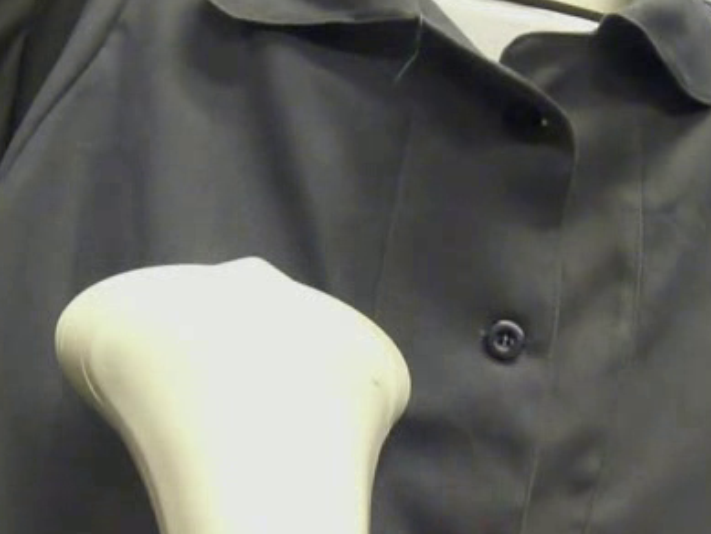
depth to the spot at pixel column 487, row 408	21.6 centimetres.
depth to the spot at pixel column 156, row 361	11.2 centimetres.
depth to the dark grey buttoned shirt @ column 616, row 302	23.2 centimetres.
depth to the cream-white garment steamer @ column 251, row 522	9.8 centimetres.
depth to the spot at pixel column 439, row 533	20.6 centimetres.
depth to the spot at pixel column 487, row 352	22.2 centimetres.
